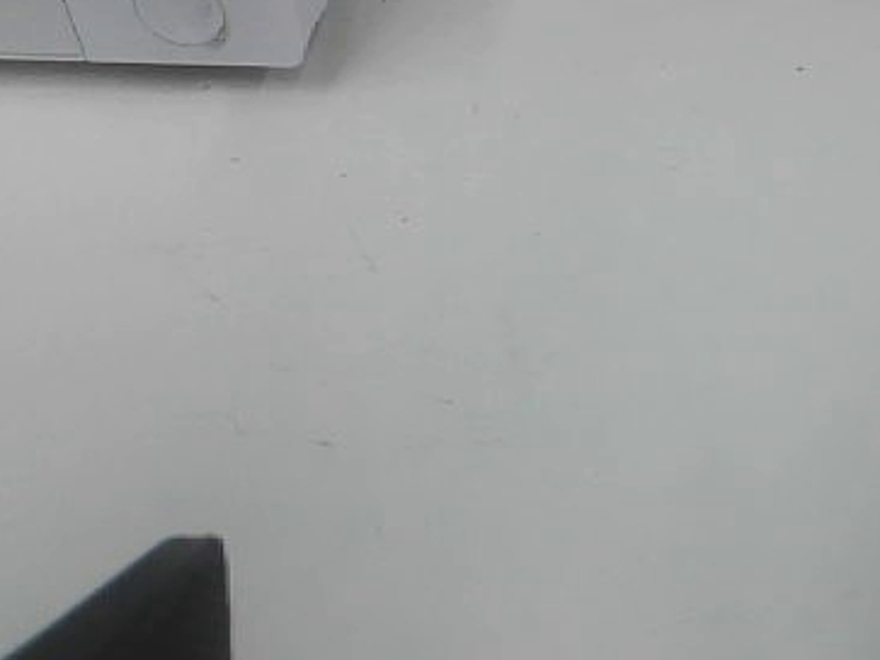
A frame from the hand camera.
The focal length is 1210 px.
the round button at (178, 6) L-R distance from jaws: left 6.1 inches
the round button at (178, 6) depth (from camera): 19.6 inches
